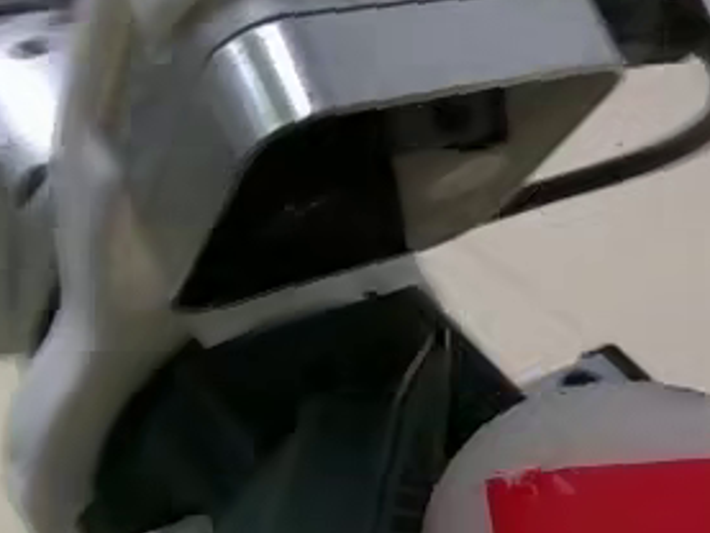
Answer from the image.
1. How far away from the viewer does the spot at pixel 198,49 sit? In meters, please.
0.086 meters from the camera.
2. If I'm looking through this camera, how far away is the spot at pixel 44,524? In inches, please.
Roughly 6.1 inches.
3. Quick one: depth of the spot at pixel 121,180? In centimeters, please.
10.7 centimeters, roughly.
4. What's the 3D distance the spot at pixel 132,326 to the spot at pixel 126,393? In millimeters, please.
roughly 13 millimeters
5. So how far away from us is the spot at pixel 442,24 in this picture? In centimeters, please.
Depth: 9.0 centimeters.
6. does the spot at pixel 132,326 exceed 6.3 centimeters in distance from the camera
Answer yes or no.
yes
